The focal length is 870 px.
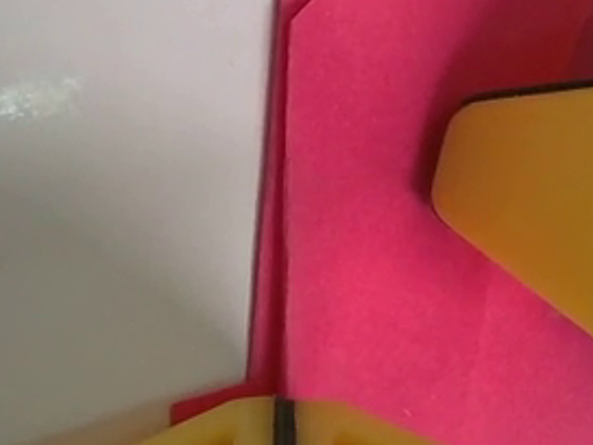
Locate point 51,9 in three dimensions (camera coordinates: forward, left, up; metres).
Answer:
(0.077, 0.023, 0.020)

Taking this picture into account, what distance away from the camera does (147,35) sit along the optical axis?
0.084m

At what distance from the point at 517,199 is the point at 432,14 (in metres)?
0.027

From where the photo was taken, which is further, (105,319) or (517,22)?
(517,22)

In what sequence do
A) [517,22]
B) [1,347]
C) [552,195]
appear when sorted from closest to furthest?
[1,347], [552,195], [517,22]

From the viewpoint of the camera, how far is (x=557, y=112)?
0.323 feet

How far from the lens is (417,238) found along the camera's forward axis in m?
0.113

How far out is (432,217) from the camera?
11.5 centimetres

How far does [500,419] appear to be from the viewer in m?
0.129

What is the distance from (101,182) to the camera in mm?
83

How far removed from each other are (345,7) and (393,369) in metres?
0.046

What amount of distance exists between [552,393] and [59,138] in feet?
0.299

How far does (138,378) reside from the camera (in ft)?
0.289

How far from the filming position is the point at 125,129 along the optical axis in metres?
0.084

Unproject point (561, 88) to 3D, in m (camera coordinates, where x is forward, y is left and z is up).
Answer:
(0.102, -0.032, 0.016)

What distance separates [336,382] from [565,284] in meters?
0.029

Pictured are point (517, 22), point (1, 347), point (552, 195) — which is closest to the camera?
point (1, 347)

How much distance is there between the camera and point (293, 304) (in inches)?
3.93

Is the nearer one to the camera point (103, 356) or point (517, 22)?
point (103, 356)

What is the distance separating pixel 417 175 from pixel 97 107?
0.047 m

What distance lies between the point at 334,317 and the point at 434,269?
0.74 inches

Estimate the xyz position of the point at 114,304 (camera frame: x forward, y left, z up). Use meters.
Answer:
(0.085, 0.018, -0.008)
